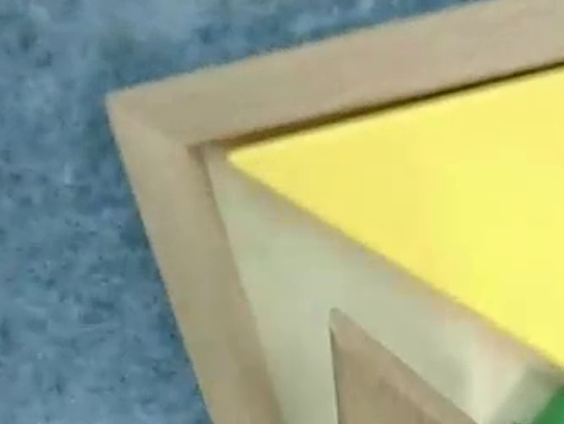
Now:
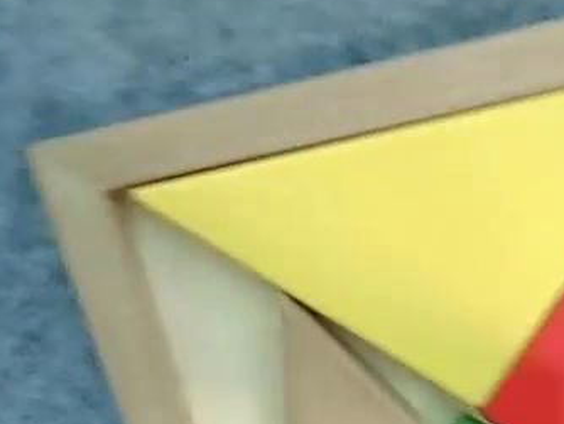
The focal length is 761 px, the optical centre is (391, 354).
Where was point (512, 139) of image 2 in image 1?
out of view
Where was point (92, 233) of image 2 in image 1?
[174, 195]
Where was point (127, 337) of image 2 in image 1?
[211, 308]
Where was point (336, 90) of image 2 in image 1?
[454, 30]
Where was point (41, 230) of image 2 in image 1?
[113, 188]
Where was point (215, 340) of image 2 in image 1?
[303, 310]
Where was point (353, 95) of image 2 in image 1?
[473, 36]
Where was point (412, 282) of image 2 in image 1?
[529, 252]
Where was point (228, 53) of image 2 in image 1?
out of view
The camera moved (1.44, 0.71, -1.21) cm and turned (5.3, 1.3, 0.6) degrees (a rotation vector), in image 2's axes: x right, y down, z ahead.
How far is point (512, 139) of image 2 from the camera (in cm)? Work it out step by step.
Same point in image 1: out of view, so can't triangulate
Depth ≈ 12.3 cm
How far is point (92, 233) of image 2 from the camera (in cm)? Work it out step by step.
Same point in image 1: (174, 195)
Lens distortion: small
Without the rotation = (174, 195) rotated by (-5.3, -1.3, -0.6) degrees = (157, 269)
Parallax in x = 157 − 92 = 65 px
Pixels from centre = 157 − 391 = -234 px
Depth = (focal length × move right − pixels from centre × move ahead) / parallax = (761 × 1.44 − (-234) × (-1.21)) / 65 = (1095.84 − 283.14) / 65 = 812.7 / 65 = 12.5 cm
